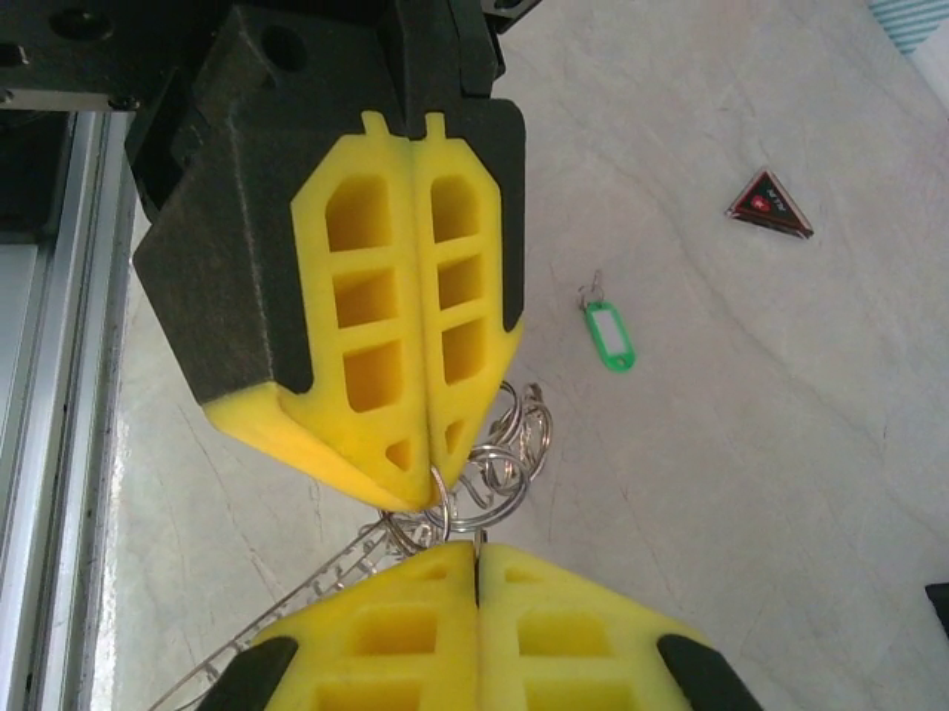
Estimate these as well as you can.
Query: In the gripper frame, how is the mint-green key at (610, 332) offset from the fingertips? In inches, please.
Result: right by 3.3 / down by 2.8 / forward by 10.3
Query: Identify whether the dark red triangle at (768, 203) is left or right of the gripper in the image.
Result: right
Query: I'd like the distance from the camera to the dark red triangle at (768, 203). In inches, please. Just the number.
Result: 17.2
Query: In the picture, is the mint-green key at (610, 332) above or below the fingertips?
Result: above
